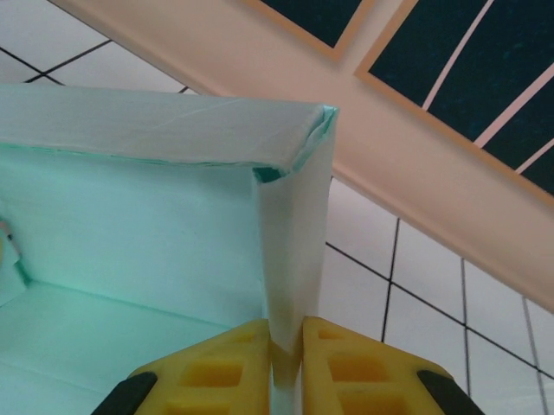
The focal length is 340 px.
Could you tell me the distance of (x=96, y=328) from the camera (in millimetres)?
155

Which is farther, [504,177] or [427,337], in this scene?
[504,177]

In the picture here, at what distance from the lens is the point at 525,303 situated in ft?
1.43

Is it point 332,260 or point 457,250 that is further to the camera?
point 457,250

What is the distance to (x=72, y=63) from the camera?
0.34 metres

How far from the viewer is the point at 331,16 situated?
0.33 metres

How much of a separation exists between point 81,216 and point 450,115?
1.172ft

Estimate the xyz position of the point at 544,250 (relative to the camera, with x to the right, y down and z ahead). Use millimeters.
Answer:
(335, 49, 423)

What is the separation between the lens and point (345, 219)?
15.09 inches

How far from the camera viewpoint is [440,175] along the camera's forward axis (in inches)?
15.96

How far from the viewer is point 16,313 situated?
159 mm

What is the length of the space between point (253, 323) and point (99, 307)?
0.11 metres

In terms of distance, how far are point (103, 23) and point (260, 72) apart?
19.8cm

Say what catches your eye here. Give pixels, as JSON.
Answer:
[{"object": "box", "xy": [131, 225]}, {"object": "upright side wall", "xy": [294, 251]}]

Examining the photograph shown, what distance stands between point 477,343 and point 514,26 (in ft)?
1.01

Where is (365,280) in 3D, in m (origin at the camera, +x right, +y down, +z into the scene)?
(0.090, 0.070, 0.346)

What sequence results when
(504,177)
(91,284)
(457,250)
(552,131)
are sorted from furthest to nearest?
(457,250)
(504,177)
(552,131)
(91,284)

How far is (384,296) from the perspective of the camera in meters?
0.34
